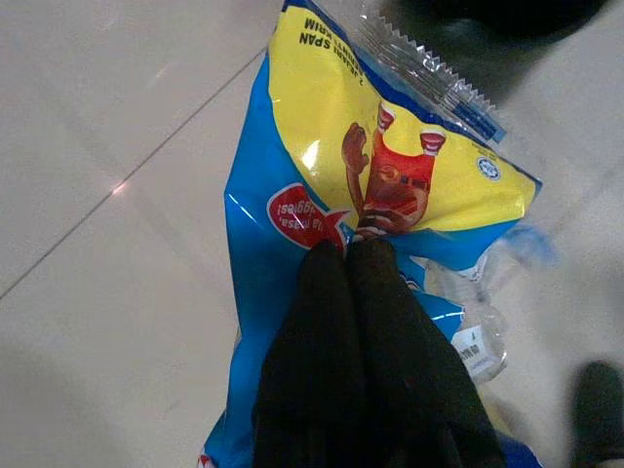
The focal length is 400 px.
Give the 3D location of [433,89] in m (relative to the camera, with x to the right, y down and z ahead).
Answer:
(0.035, -0.042, 0.114)

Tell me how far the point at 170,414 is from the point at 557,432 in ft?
1.905

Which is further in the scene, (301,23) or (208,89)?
(208,89)

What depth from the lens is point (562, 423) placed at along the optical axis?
565 mm

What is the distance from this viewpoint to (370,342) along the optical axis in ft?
0.210

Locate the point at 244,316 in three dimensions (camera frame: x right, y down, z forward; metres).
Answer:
(-0.017, 0.021, 0.097)

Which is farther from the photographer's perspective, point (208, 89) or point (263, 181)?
point (208, 89)

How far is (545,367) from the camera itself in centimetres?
57.9

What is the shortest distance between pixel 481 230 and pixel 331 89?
0.060 metres

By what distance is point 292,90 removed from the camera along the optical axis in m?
0.090

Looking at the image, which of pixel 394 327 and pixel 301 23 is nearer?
pixel 394 327

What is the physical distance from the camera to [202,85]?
71.1cm

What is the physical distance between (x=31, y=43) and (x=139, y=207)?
451 millimetres

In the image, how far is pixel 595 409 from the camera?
0.559 meters

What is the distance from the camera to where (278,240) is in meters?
0.094

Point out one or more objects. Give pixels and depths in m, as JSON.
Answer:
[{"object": "snack wrapper", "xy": [323, 176], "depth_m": 0.093}]

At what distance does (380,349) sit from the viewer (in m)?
0.062

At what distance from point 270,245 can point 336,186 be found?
0.021 metres
